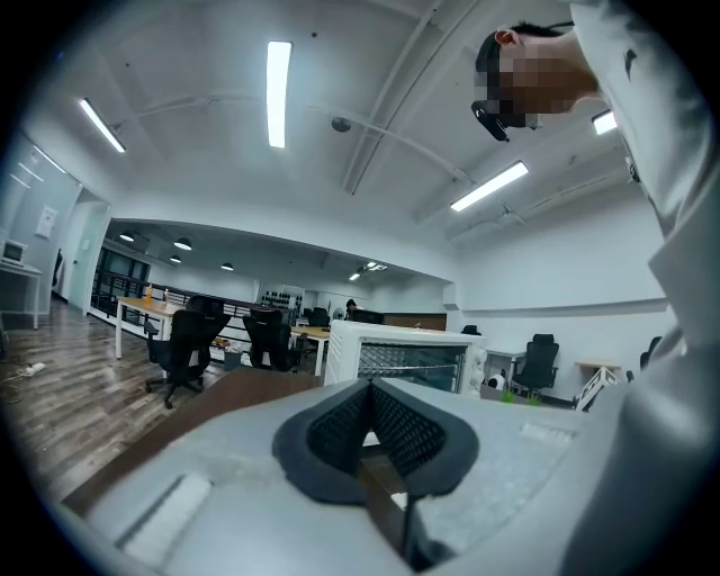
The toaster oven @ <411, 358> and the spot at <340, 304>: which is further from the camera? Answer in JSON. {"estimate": "spot at <340, 304>"}
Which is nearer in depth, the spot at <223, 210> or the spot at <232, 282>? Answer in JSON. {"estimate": "spot at <223, 210>"}
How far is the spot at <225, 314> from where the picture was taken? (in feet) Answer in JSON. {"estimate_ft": 3.8}
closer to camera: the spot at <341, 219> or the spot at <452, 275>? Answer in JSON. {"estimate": "spot at <341, 219>"}
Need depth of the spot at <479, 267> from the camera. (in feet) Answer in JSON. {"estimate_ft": 9.9}
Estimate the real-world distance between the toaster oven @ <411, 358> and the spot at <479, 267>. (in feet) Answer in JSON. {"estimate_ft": 11.0}
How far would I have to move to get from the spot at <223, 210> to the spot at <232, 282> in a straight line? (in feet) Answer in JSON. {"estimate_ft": 6.9}
